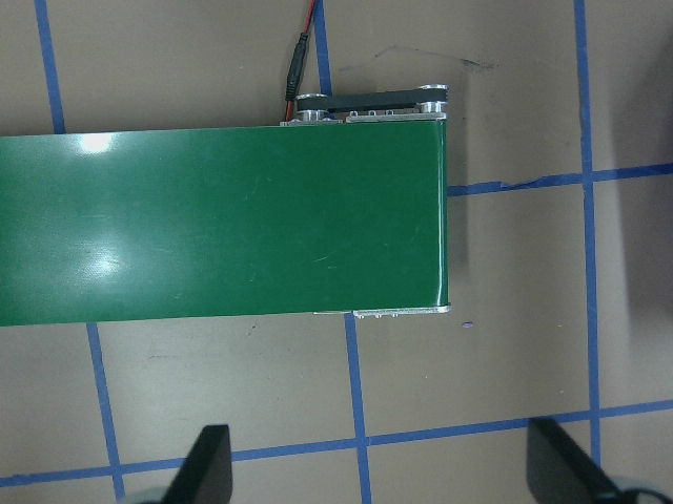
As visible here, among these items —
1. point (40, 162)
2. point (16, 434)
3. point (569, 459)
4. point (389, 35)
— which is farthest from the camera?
point (16, 434)

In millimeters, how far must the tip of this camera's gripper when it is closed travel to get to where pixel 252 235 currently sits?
249

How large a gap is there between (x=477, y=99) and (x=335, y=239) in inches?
7.72

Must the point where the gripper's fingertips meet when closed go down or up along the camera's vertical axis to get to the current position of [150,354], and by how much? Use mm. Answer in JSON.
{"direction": "down", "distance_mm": 42}

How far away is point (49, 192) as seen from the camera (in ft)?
1.223

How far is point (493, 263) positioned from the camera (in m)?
0.471

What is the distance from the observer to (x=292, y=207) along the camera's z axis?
0.383 metres

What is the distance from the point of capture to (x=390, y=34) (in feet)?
1.440

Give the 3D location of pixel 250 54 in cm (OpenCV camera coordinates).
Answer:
(-8.3, -17.5, 43.6)

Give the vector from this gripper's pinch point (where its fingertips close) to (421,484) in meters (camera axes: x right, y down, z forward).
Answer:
(0.069, 0.182, 0.337)

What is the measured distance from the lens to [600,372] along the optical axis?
0.490 metres

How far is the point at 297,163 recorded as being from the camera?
1.243 ft

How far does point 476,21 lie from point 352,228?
0.750 ft

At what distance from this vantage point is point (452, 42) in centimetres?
44.2

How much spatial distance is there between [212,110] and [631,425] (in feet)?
1.708

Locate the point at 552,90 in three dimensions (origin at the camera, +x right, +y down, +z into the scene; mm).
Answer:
(195, -147, 452)

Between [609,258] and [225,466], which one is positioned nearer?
[225,466]

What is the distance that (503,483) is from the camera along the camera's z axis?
0.501m

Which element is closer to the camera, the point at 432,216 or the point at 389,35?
the point at 432,216

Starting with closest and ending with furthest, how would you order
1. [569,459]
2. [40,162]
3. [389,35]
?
1. [569,459]
2. [40,162]
3. [389,35]

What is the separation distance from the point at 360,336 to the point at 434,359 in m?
0.078

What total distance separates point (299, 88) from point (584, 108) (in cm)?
26.7

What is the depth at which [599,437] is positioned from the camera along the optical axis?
0.499 m

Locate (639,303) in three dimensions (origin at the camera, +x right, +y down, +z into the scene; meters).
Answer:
(0.296, 0.055, 0.482)

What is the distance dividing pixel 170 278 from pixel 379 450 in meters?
0.271

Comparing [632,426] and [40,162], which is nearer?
[40,162]

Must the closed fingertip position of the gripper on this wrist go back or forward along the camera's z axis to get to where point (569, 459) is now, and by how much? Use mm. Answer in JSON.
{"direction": "back", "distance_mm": 40}
